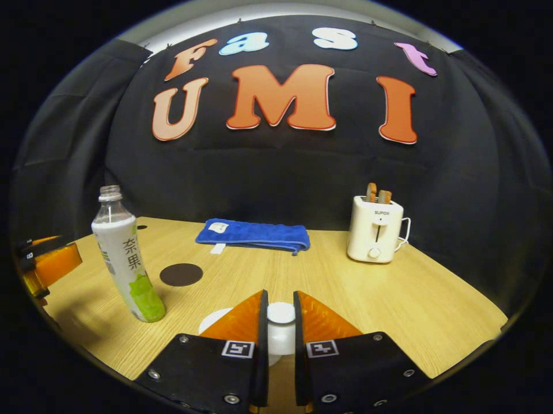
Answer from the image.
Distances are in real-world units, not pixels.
Between the spot at pixel (394, 171) and the spot at pixel (290, 195), the distance is 15.9 inches.
The camera depth at the spot at pixel (394, 171) is 22.3 inches.
The distance between the camera and the spot at pixel (425, 280) comes out to 10.7 inches.
Taking depth into account, the spot at pixel (288, 229) and the spot at pixel (250, 102) are 21.2 inches apart.
